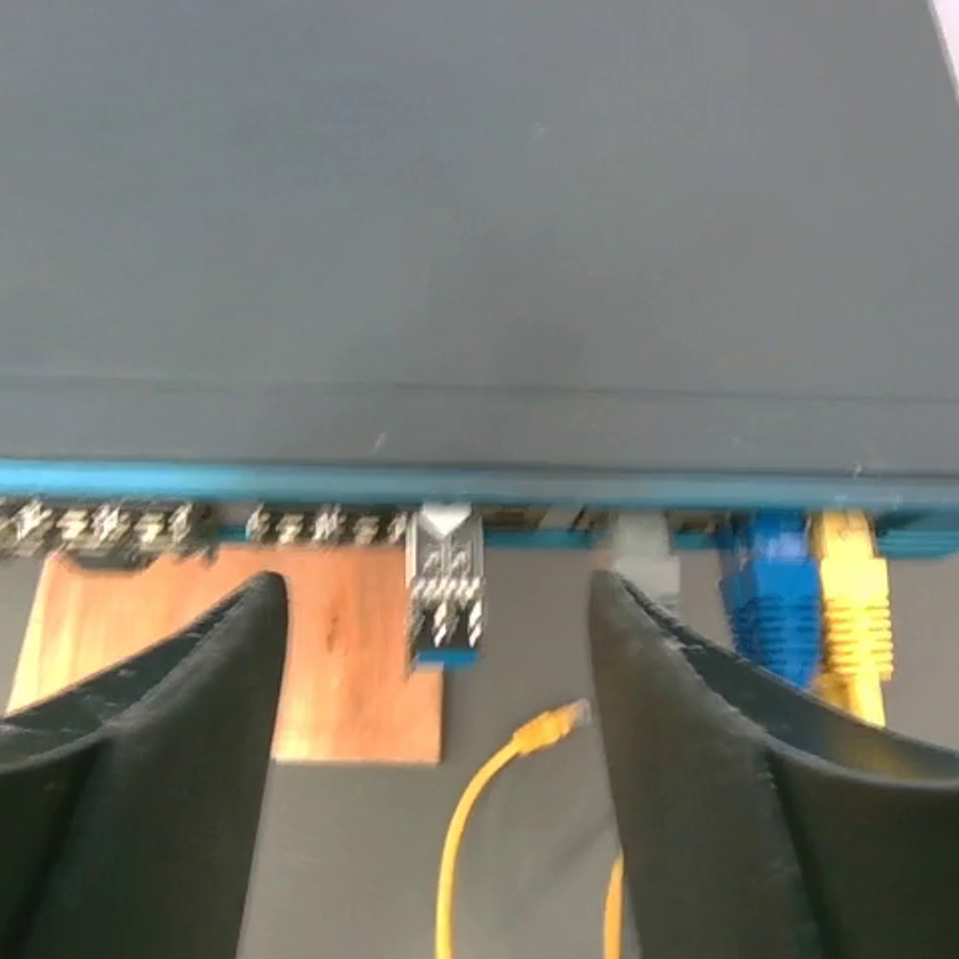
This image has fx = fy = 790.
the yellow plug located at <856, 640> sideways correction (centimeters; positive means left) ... -8.0
